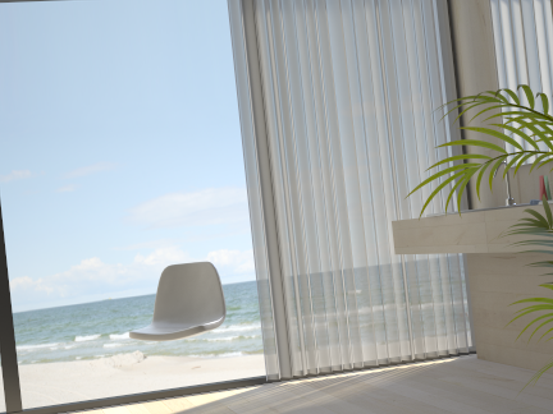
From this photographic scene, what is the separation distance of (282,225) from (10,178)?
34.5 ft

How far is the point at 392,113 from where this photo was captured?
6010mm

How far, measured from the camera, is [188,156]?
16.1 metres

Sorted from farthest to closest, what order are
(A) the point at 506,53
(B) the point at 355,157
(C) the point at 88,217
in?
(C) the point at 88,217 → (B) the point at 355,157 → (A) the point at 506,53

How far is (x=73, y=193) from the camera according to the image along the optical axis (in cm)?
1585

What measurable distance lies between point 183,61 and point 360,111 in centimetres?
1045

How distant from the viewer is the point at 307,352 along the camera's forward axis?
5852 millimetres

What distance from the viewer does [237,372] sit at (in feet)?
52.5

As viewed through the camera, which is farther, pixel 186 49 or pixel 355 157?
pixel 186 49

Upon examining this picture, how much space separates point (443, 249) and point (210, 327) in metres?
1.12

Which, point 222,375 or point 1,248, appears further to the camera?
point 222,375

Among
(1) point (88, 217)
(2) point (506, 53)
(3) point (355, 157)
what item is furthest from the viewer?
(1) point (88, 217)

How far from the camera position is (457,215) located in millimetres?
4971

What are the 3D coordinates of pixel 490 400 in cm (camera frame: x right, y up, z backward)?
(87, -79, -456)

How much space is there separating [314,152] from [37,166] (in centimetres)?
1048

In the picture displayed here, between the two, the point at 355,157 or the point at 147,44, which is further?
the point at 147,44

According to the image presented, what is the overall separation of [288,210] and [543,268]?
141 centimetres

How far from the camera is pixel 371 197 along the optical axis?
5905mm

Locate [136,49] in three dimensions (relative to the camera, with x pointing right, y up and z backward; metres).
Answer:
(-1.94, 2.20, -16.05)

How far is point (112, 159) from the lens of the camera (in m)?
16.0

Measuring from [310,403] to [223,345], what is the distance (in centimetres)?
1105

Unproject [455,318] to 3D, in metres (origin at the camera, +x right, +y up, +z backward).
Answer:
(0.96, -0.60, -6.04)

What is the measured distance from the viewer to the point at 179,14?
1611 cm
